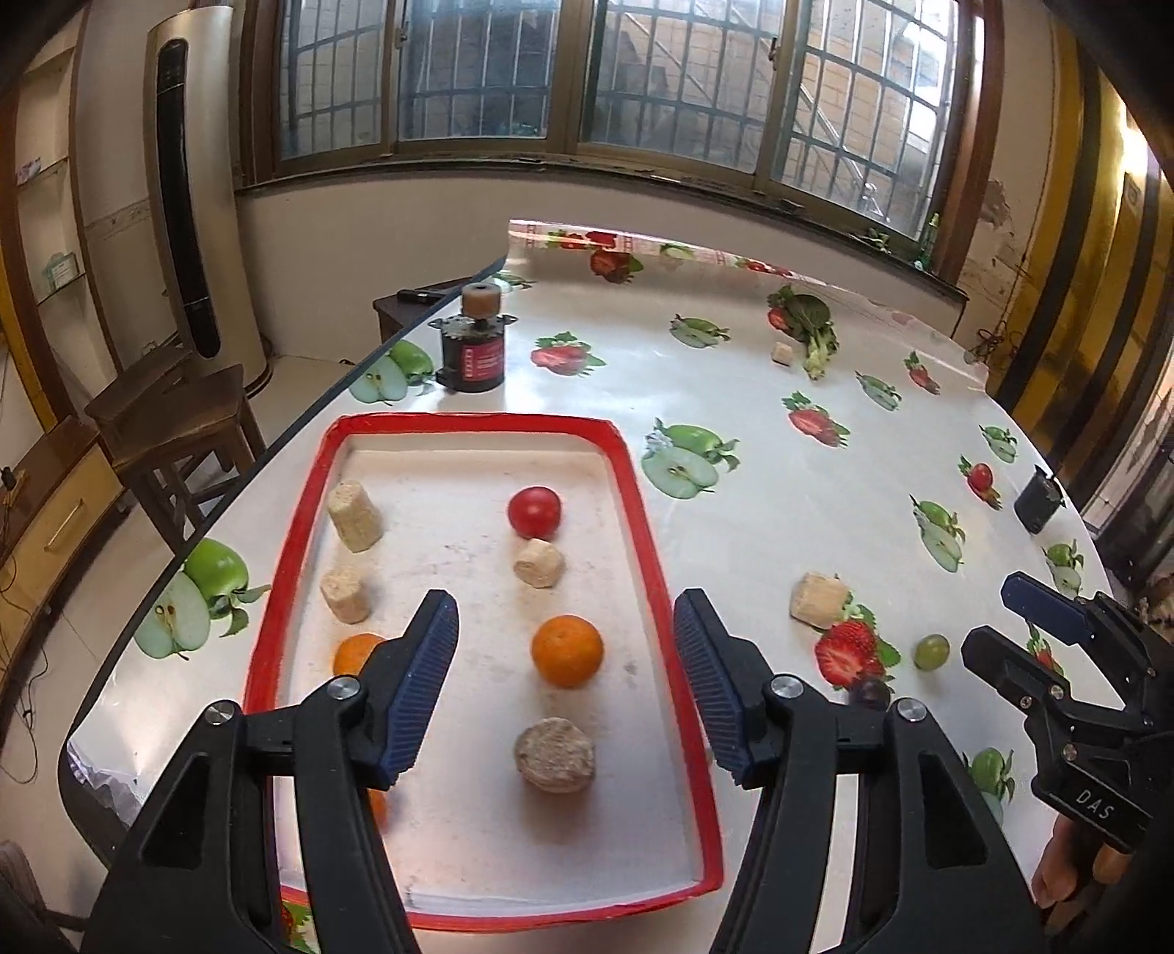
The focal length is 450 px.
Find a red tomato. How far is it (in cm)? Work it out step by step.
Location: (536, 508)
Edge pixels: (507, 510), (560, 514)
Size in the image = √((560 - 507)² + (514 - 510)²) = 53 px
Actual size ≈ 3.1 cm
Depth = focal length · actual size / size in the image = 450 · 3.1 / 53 = 26.3 cm
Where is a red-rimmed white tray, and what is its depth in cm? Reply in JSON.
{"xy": [486, 853], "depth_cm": 14.7}
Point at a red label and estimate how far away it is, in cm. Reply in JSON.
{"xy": [483, 362], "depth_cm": 37.3}
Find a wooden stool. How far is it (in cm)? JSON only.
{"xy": [197, 419], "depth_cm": 76.1}
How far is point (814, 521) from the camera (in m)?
0.312
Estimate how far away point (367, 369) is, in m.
0.361
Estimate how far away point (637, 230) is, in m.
1.203
